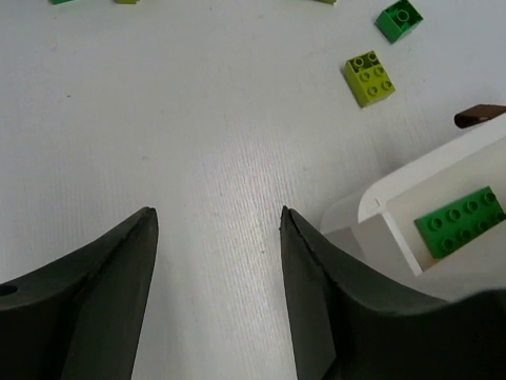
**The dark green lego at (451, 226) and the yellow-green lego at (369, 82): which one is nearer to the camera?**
dark green lego

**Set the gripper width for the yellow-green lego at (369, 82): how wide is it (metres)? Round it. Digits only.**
0.04

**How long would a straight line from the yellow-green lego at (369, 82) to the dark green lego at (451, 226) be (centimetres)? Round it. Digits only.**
17

